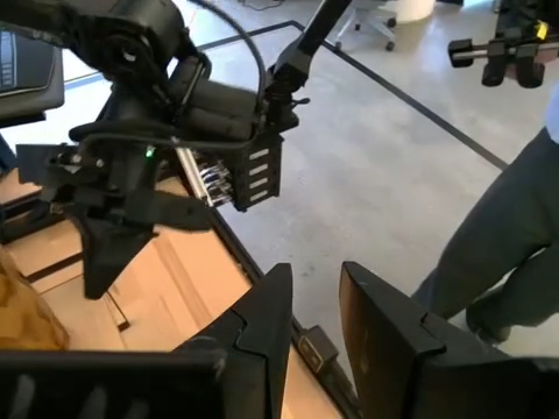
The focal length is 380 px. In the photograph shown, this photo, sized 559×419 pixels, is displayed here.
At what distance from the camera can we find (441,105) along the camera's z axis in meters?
2.21

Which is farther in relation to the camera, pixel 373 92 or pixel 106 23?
pixel 373 92

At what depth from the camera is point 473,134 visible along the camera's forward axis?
204.4 centimetres

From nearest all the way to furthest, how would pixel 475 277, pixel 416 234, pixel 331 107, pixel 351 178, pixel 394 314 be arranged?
1. pixel 394 314
2. pixel 475 277
3. pixel 416 234
4. pixel 351 178
5. pixel 331 107

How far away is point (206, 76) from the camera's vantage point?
35.9 centimetres

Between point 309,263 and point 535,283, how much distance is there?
78.1 cm

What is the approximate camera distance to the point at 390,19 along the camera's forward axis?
2652 millimetres

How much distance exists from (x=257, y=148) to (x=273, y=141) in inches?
1.42

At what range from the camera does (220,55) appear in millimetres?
2525

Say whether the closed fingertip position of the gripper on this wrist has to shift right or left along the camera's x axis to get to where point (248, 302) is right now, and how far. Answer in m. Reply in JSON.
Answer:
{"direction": "left", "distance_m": 0.017}

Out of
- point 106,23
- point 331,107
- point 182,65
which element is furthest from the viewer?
point 331,107

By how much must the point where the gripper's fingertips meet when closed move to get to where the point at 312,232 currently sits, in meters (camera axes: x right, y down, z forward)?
(0.130, 0.077, 1.496)

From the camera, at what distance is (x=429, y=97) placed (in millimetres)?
2263

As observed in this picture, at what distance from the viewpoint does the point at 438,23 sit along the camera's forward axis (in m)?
2.88

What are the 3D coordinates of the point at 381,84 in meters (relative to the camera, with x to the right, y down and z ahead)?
(0.634, -0.779, 2.343)

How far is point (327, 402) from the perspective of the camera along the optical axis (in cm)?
47.7

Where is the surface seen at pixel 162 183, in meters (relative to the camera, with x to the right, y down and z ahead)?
(-0.220, -0.049, 0.710)

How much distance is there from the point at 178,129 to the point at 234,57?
7.790 ft

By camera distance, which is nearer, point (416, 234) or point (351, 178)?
point (416, 234)

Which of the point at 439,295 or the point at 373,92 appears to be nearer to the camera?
the point at 439,295

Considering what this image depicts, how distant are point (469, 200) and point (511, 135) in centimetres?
61.8

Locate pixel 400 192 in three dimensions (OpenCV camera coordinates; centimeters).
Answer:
(56.5, -7.9, 176.2)

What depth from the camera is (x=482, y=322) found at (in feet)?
3.96

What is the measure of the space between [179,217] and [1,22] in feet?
0.68

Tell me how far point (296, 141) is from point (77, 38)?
5.649 feet

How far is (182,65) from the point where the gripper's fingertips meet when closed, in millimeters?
296

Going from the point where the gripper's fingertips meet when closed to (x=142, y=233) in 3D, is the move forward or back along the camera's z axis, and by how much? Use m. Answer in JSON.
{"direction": "forward", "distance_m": 0.223}
